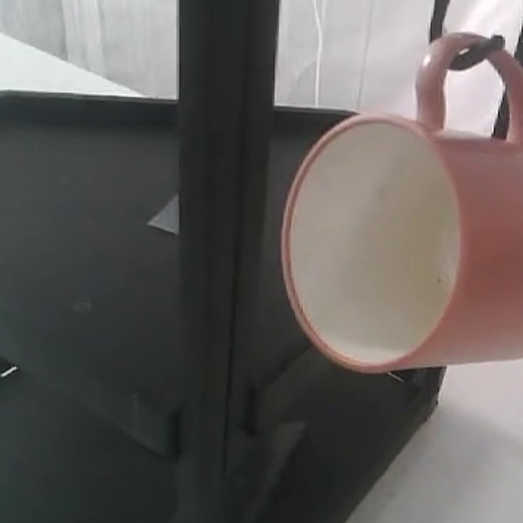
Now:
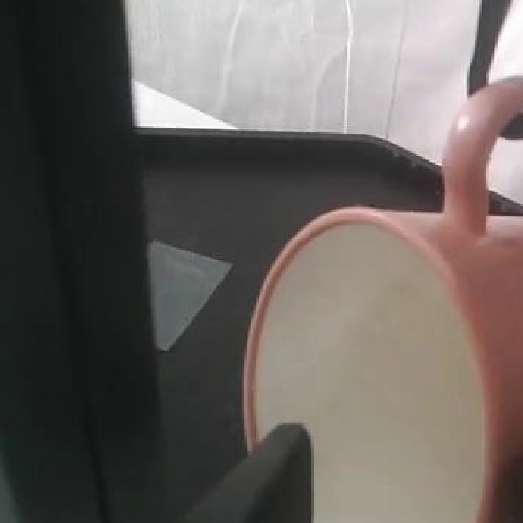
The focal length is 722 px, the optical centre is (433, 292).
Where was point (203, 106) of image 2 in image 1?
hidden
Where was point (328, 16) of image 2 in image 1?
[300, 29]
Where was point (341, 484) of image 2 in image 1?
[348, 299]
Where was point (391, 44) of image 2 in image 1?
[356, 54]
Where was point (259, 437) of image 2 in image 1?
[289, 278]
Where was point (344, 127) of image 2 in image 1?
hidden
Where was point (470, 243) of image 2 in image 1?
[432, 129]
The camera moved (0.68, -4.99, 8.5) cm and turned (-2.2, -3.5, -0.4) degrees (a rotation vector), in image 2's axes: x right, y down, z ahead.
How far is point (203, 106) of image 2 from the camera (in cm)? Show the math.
In image 1: hidden, so can't triangulate
Depth ~ 83.0 cm
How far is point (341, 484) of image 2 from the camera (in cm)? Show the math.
In image 1: (348, 299)
Lens distortion: small
Without the rotation = (348, 299) rotated by (2.2, 3.5, 0.4) degrees = (392, 271)
Shift in y = 271 - 484 = -213 px
Pixels from centre = 271 - 292 = -21 px
Depth = (focal length * move down - pixels from centre * move ahead) / shift = (722 * (-4.99) - (-21) * 8.5) / (-213) = (-3602.78 - (-178.5)) / (-213) = -3424.28 / (-213) = 16.1 cm
